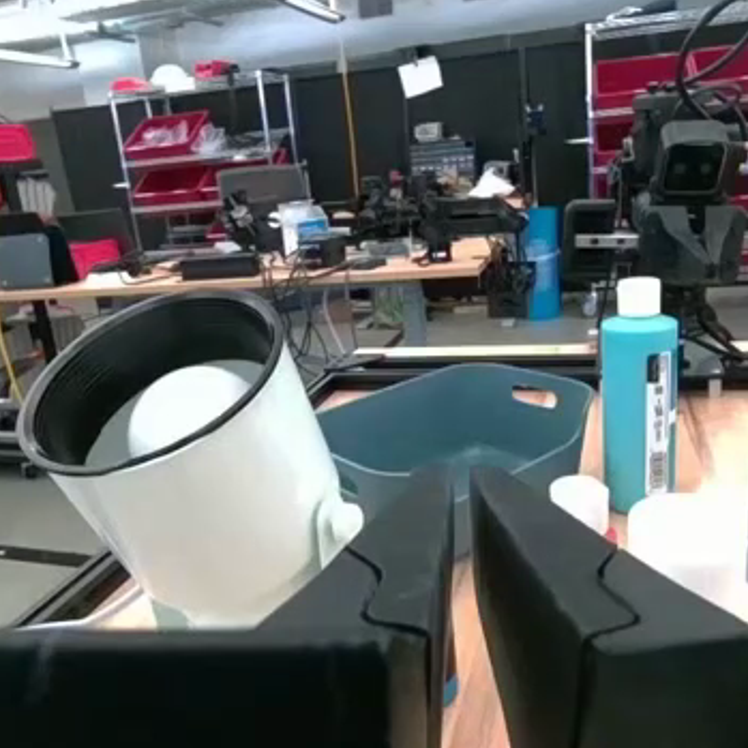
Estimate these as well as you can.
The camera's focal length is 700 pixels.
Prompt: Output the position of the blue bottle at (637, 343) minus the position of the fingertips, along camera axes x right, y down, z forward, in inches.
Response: (5.7, -1.7, 13.4)

